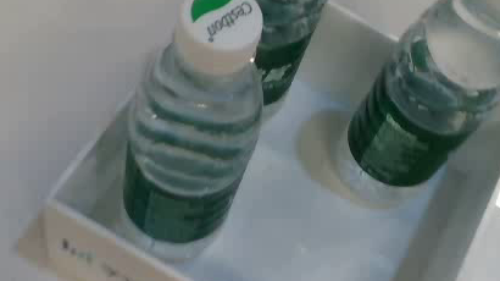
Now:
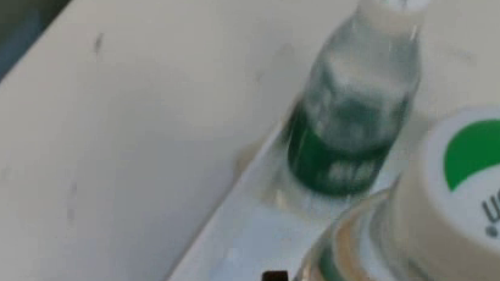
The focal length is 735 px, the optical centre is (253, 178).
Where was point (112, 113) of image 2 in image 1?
[14, 1]
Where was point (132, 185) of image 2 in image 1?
[32, 80]
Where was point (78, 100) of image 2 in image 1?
out of view
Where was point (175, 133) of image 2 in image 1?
[82, 27]
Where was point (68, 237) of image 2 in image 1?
out of view
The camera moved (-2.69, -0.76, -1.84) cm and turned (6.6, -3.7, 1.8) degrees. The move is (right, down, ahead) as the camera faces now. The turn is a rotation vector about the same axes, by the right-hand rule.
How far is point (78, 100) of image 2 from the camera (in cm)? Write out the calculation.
Match in image 1: out of view, so can't triangulate
Depth ≈ 52.6 cm
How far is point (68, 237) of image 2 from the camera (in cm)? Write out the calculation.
Match in image 1: out of view, so can't triangulate
Depth ≈ 46.5 cm
